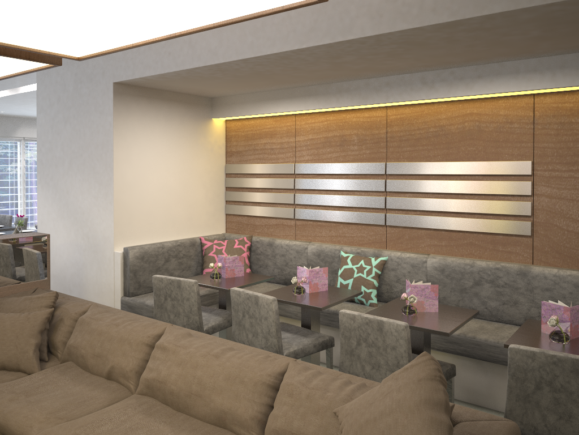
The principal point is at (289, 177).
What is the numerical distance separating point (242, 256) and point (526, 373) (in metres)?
2.29

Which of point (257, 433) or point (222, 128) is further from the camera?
point (222, 128)

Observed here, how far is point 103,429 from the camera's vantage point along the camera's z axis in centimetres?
207

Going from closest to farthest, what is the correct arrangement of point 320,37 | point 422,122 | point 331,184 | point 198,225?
point 320,37 → point 422,122 → point 331,184 → point 198,225

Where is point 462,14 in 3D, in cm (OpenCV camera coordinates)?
(81, -77, 234)

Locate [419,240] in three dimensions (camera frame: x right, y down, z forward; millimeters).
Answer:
(999, 477, 3833)

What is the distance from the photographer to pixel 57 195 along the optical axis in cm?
458

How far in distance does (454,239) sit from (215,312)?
181cm

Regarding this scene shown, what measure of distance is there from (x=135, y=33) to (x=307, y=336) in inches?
83.6

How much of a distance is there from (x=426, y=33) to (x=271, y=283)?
268cm

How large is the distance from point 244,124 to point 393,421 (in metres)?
3.74

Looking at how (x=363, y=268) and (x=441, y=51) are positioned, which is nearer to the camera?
(x=441, y=51)

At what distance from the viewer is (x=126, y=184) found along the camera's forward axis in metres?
4.15

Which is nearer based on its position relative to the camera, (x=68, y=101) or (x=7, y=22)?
(x=7, y=22)

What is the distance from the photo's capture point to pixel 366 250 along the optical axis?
12.9 ft

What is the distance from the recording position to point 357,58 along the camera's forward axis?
3.17 metres

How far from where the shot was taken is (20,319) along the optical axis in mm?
2792

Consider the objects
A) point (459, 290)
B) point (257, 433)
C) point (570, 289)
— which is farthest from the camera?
point (459, 290)

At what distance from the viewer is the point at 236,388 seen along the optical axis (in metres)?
2.08

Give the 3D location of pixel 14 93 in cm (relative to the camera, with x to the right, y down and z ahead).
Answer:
(-371, -115, 676)

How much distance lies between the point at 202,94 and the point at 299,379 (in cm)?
326

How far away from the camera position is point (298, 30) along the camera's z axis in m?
2.92

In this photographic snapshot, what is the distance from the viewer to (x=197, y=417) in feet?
7.06
